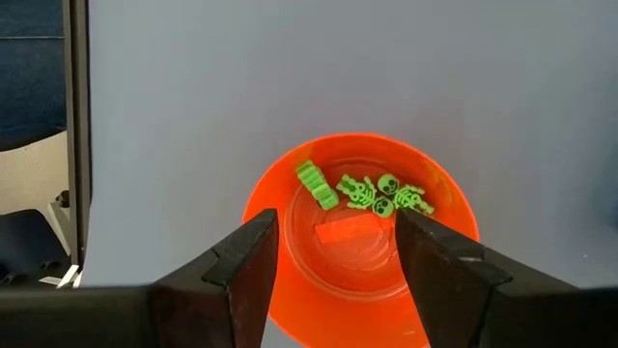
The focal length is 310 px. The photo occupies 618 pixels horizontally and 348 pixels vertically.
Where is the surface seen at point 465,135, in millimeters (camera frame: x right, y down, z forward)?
(91, -21, 179)

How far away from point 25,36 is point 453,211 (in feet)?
1.73

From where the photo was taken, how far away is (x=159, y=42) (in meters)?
0.21

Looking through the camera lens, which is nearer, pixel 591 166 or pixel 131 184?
pixel 591 166

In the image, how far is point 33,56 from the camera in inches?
15.91

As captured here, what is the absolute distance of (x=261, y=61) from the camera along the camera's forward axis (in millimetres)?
200

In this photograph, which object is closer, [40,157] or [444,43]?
[444,43]

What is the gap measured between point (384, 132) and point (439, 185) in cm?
4.8

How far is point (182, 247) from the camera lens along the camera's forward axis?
22.6cm

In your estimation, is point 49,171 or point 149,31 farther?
point 49,171

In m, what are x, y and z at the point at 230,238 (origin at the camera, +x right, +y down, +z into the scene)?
(-0.020, 0.017, 0.080)

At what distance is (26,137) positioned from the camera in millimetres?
503

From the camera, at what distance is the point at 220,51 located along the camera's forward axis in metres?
0.21

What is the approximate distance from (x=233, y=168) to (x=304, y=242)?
0.07 m

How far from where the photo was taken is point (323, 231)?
0.20 meters

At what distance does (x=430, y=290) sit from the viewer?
83 mm

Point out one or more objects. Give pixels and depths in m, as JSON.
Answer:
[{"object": "round orange-red bowl", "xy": [362, 241], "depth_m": 0.197}]

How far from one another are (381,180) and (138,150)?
173 millimetres
